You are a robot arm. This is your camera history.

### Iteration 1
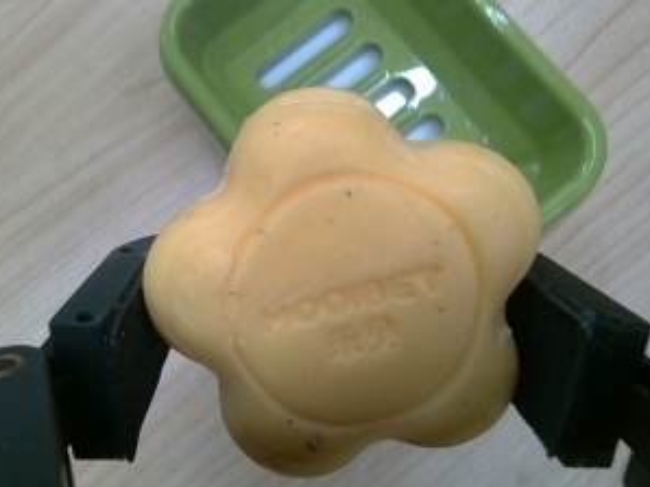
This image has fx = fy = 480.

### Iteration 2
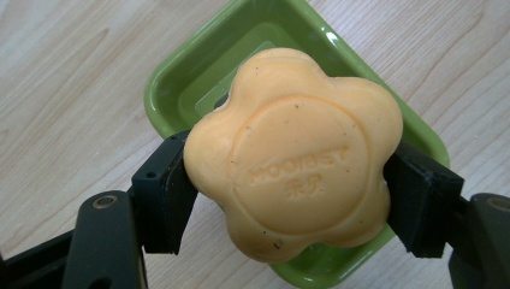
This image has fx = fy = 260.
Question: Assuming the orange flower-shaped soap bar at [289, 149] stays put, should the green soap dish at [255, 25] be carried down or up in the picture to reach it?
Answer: Down

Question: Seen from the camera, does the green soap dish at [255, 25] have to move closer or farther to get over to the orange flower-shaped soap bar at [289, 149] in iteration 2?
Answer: Closer

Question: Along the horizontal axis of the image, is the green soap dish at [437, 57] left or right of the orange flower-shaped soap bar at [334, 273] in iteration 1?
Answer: Right

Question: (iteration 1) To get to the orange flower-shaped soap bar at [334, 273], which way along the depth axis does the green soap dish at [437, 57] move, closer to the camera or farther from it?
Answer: Closer

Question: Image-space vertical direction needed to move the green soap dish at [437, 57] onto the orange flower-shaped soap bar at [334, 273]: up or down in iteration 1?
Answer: Down

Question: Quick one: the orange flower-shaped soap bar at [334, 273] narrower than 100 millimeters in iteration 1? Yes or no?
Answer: Yes

